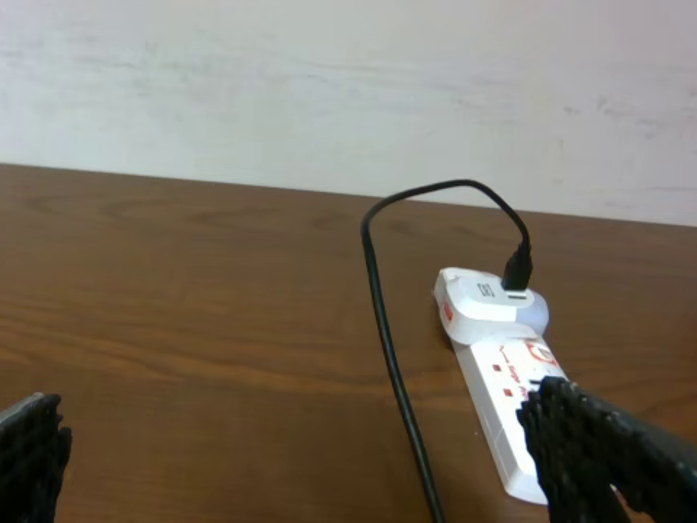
How far past the fingertips, in the pointing direction, is the white adapter at 495,318?
[a] 8 inches
[b] 16 inches
a
How far left or right of the fingertips is the white adapter at 495,318?
[a] right by 6 inches
[b] left by 6 inches
a
